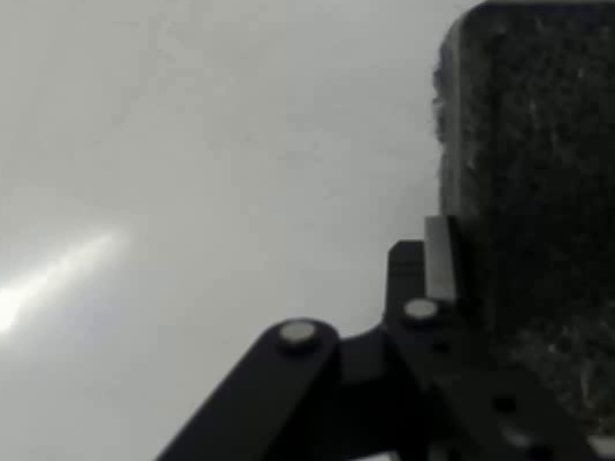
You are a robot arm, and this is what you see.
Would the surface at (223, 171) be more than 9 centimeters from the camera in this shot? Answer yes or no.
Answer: yes
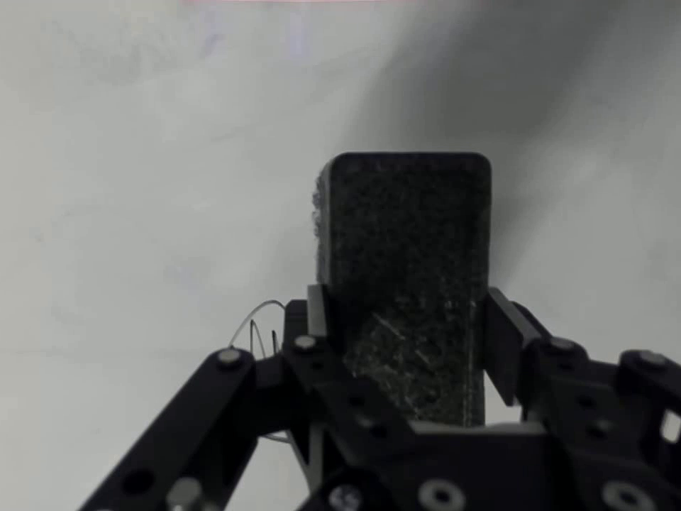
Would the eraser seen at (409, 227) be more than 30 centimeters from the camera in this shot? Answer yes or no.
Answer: no
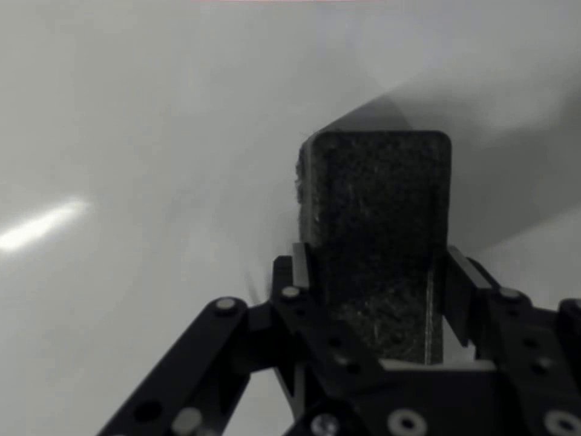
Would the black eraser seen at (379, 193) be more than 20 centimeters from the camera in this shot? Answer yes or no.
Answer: no
